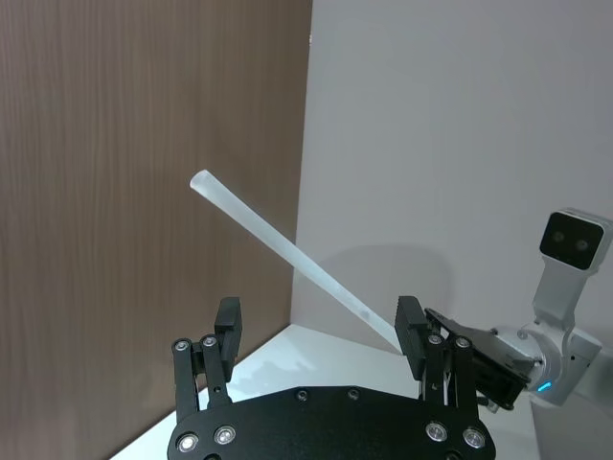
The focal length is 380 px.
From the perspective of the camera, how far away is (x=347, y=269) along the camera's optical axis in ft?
2.666

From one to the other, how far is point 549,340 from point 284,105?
1.846 ft

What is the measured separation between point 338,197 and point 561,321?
507 millimetres

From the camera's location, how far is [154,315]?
1.671 ft

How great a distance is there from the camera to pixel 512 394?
9.82 inches

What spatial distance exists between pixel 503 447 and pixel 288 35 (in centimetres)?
77.2

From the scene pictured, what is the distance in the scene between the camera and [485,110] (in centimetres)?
65.3

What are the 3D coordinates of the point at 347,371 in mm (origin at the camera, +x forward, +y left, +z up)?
(729, -81, -270)

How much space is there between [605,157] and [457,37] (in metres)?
0.313

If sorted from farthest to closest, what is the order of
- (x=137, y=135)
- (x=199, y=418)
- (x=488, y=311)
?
1. (x=488, y=311)
2. (x=137, y=135)
3. (x=199, y=418)

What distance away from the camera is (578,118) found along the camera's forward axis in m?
0.602

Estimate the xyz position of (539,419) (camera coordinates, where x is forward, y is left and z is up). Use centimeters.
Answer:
(67.3, -42.3, -33.8)

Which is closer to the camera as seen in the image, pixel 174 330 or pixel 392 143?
pixel 174 330

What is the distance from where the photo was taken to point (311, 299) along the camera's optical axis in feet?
2.824

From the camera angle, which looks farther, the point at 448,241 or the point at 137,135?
the point at 448,241

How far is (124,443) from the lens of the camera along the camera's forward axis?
19.50 inches

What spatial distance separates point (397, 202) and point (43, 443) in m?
0.641

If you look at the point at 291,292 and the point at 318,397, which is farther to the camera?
the point at 291,292

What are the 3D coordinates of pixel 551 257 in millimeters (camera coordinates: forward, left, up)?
(319, -210, -22)

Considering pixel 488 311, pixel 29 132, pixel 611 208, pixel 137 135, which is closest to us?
pixel 29 132

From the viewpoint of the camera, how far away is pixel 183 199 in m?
0.521

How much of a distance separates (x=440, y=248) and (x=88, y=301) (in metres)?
0.590

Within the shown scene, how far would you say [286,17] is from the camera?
2.168ft
